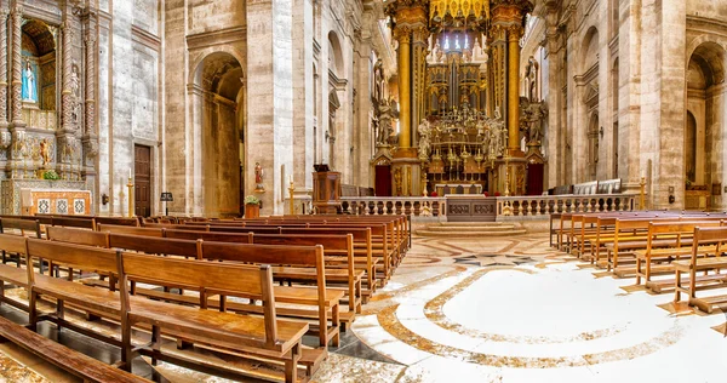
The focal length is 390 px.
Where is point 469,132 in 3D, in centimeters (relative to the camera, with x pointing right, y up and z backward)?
(578, 320, -2148)

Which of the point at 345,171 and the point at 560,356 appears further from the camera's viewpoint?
the point at 345,171

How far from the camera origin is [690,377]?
89.5 inches

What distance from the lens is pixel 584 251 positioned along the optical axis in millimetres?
6805

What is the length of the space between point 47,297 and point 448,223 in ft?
32.3

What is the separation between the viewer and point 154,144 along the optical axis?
1469cm

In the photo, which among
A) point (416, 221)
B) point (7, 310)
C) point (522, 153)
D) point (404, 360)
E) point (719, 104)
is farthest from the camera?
point (522, 153)

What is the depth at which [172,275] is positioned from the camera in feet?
6.67

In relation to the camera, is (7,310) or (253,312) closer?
(253,312)

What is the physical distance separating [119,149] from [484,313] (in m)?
13.2

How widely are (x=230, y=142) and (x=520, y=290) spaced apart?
16008 millimetres

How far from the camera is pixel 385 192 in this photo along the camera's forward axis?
72.1 ft

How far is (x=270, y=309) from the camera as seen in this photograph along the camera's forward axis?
1.78 metres

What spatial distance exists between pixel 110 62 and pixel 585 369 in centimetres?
1497

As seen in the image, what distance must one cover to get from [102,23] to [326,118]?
7965 mm

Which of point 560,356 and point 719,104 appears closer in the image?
point 560,356

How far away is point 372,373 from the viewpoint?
240cm

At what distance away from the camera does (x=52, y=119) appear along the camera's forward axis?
11.7 meters

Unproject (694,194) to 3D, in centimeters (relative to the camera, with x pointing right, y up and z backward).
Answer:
(1206, -11, -1434)

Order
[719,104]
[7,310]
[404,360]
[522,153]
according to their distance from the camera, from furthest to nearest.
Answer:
[522,153] → [719,104] → [7,310] → [404,360]

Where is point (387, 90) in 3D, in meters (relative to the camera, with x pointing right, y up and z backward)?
(1.83, 7.83, -30.52)

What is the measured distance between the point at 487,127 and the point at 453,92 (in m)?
3.90

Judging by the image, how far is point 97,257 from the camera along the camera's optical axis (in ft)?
7.33
